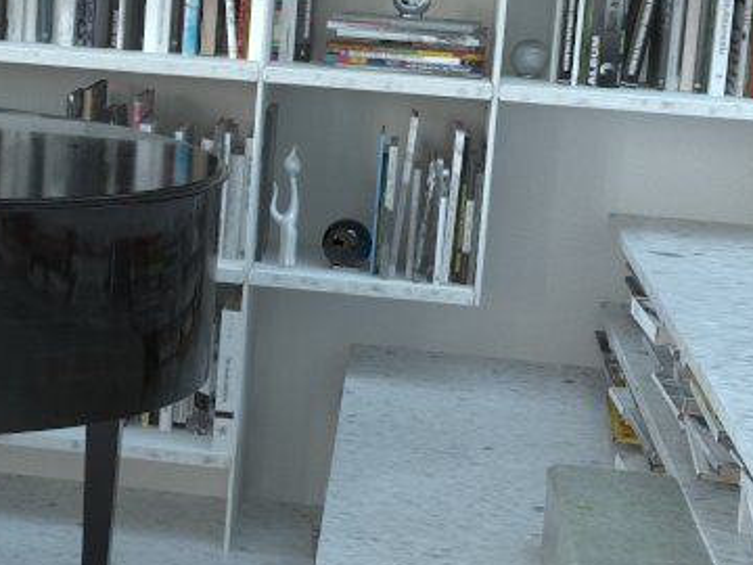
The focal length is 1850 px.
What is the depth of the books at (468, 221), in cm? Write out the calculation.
Edge pixels: (480, 140), (461, 283)
Physical size ≈ 26.6 cm
Apparent size = √((480 − 461)² + (283 − 140)²) = 144 px
Depth = focal length × physical size ÷ apparent size = 1850 × 26.6 ÷ 144 = 341.7 cm
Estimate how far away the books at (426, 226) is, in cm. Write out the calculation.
Edge pixels: (432, 154), (420, 281)
Physical size ≈ 23.4 cm
Apparent size = √((432 − 420)² + (281 − 154)²) = 128 px
Depth = focal length × physical size ÷ apparent size = 1850 × 23.4 ÷ 128 = 338.2 cm
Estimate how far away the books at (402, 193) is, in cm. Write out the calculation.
Edge pixels: (418, 112), (394, 277)
Physical size ≈ 30.9 cm
Apparent size = √((418 − 394)² + (277 − 112)²) = 167 px
Depth = focal length × physical size ÷ apparent size = 1850 × 30.9 ÷ 167 = 342.3 cm
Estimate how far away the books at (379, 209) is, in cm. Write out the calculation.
Edge pixels: (384, 125), (372, 276)
Physical size ≈ 28.1 cm
Apparent size = √((384 − 372)² + (276 − 125)²) = 151 px
Depth = focal length × physical size ÷ apparent size = 1850 × 28.1 ÷ 151 = 344.3 cm
